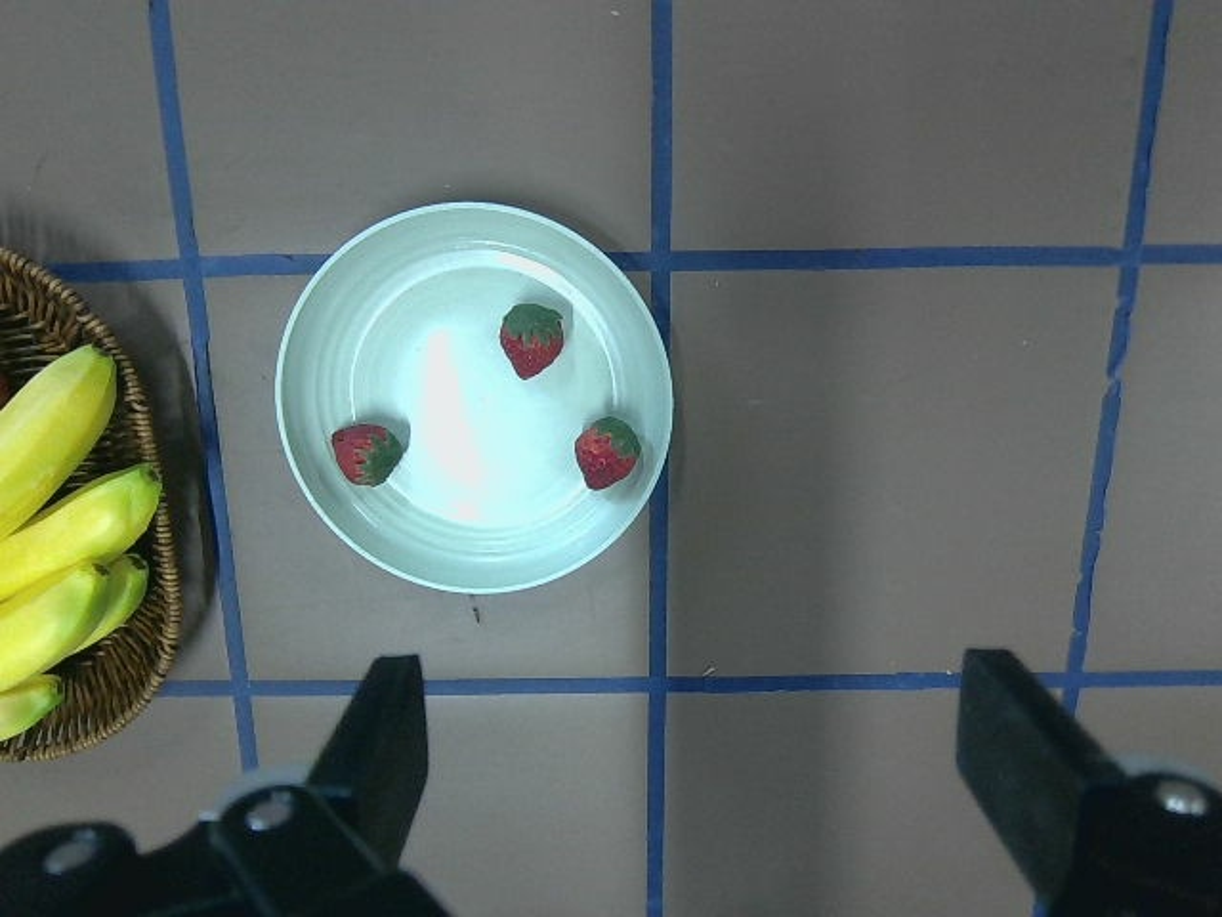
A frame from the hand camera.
Query: Judging by the image, how wide do you think the plate at (485, 507) is?
Result: 19.8 cm
Query: I want to know how far the plate at (485, 507) is from the camera.
Result: 48.1 cm
